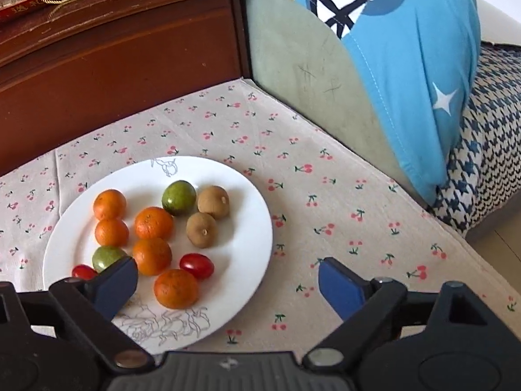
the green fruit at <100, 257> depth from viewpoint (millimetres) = 243
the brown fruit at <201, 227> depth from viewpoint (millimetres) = 254
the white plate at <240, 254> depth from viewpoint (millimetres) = 250
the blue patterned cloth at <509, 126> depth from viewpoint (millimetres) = 299
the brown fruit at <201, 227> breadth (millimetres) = 24
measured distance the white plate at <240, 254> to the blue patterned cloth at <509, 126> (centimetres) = 37.0
